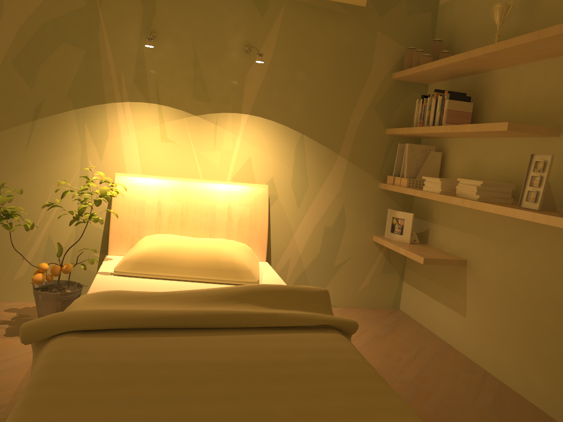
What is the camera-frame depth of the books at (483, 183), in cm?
268.9
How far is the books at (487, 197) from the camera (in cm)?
269.8
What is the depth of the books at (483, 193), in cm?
269.2
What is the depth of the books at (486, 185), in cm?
270.1
